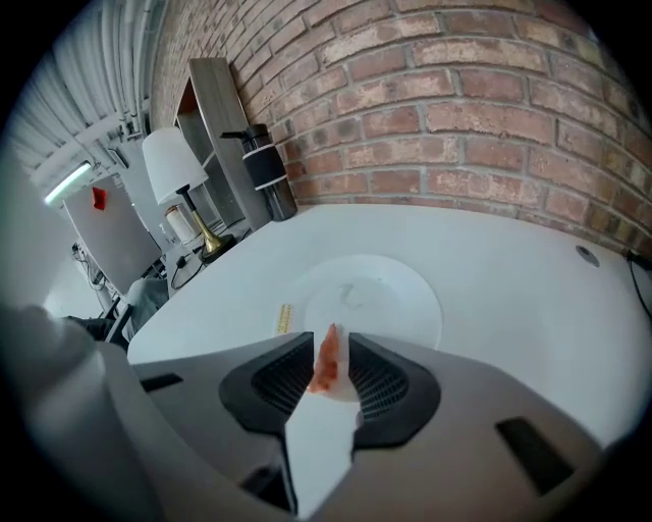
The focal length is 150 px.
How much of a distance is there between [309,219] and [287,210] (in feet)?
0.246

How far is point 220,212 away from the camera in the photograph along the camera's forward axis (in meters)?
0.565

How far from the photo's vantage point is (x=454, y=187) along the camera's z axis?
221 millimetres

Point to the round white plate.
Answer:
(371, 295)

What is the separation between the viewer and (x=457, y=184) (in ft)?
0.702

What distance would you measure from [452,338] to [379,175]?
31.1 cm

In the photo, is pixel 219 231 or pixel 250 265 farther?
pixel 219 231

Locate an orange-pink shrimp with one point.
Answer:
[328,361]

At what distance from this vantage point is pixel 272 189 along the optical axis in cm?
34.7

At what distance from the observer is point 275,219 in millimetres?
402

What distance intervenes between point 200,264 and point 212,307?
29.5 cm

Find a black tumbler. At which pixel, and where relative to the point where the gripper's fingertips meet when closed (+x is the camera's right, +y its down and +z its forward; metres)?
(266, 169), offset (-0.140, -0.261, 0.209)

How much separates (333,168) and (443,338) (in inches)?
14.98

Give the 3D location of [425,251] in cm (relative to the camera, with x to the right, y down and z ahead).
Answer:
(12.6, -1.0, 18.3)

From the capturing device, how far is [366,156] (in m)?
0.282

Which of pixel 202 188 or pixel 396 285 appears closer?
pixel 396 285

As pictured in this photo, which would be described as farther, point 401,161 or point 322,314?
point 401,161

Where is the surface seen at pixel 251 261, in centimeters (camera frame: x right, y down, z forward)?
(-14.9, 0.5, 27.5)

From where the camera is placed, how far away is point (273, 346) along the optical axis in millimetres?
83

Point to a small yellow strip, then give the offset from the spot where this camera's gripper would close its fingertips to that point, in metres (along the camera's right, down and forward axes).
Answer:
(284,318), offset (-0.039, 0.009, 0.044)

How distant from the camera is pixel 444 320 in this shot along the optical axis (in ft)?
0.361
